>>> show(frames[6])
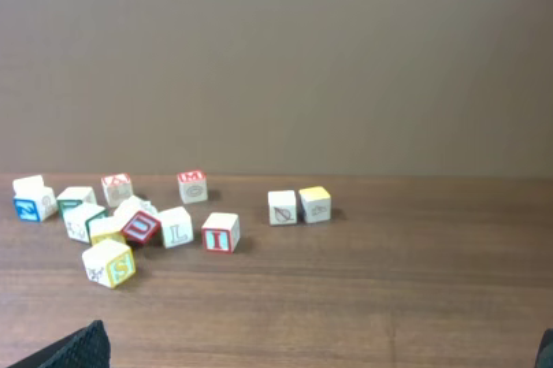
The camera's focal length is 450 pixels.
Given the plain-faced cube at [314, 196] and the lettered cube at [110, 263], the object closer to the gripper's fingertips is the lettered cube.
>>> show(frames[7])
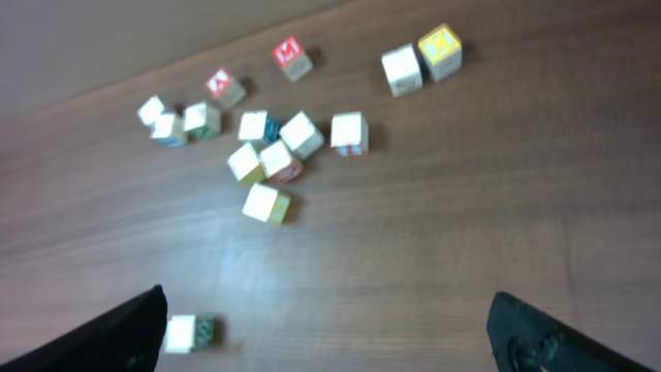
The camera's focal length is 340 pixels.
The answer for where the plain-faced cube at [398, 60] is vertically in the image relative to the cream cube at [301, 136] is up.
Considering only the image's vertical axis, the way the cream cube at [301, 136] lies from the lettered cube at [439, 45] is down.
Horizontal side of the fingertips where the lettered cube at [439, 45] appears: right
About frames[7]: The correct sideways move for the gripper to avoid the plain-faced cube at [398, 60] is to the left.
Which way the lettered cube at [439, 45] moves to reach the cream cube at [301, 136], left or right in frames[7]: left.
